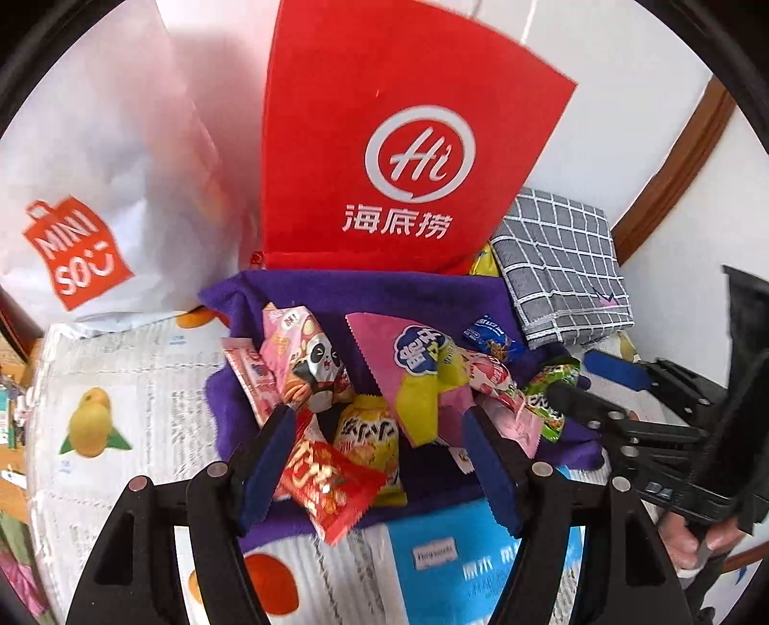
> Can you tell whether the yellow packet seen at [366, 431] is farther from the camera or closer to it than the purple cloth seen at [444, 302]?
closer
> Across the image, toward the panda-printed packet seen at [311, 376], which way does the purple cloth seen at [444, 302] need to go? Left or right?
left
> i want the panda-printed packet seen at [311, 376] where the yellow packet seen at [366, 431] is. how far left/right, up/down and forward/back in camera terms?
3.5 cm to the right, then 3.2 cm down, then 0.6 cm back
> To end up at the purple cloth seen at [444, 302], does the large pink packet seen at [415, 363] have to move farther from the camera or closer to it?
farther
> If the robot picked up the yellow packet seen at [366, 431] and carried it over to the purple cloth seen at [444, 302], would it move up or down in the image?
up
